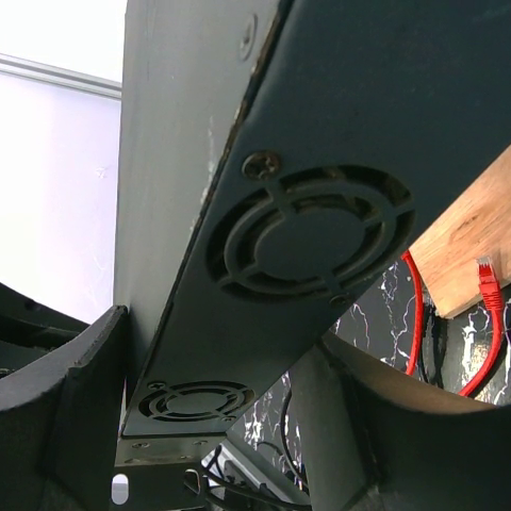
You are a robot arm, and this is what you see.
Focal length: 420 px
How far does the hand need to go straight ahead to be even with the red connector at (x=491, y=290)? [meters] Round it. 0.11
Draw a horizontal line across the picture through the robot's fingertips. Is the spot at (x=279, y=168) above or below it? above
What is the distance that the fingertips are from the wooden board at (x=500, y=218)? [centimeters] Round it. 30
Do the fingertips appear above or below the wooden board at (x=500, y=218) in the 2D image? below
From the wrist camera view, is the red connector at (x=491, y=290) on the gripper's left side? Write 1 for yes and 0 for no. 0
